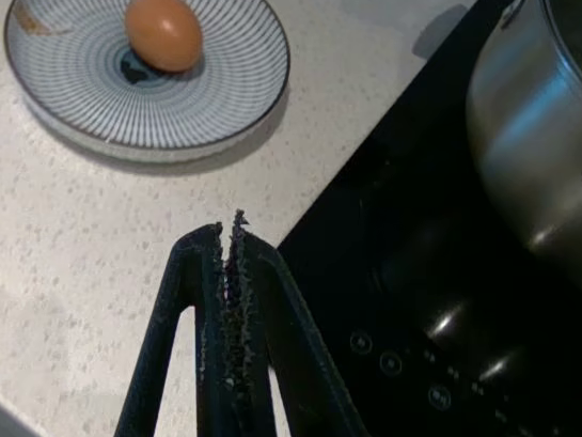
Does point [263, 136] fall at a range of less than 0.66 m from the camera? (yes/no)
yes
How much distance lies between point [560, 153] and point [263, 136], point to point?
about 0.173 m
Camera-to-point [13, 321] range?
about 0.340 m
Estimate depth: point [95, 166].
about 0.412 m
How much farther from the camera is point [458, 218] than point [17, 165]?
about 0.063 m
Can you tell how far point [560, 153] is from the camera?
about 0.384 m
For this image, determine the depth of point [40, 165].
about 0.401 m
